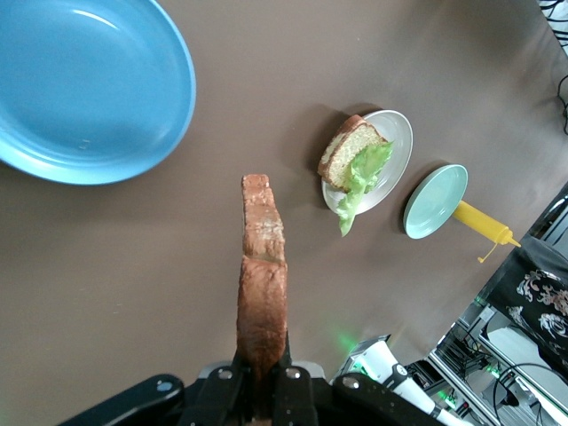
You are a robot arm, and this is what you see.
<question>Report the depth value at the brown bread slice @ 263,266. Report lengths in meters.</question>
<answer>0.131 meters</answer>
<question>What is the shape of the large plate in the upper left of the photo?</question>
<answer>The large plate is round.</answer>
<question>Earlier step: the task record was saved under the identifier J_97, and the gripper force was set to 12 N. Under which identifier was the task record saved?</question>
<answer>The task record was saved under the identifier J_97.</answer>
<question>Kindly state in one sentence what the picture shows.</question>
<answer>The picture shows a robotic gripper holding a brown food item over a table set with plates and other food items.</answer>
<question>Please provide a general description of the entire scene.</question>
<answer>A black gripper holds a brown, bread-like item above a brownish tabletop. On the table are several plates, one of which carries bread and a green leaf, along with a yellow object that has a pointed tip. Robotic equipment, cables and a dark patterned fabric are visible toward the lower right.</answer>
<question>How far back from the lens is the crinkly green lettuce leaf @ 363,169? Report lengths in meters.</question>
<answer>0.548 meters</answer>
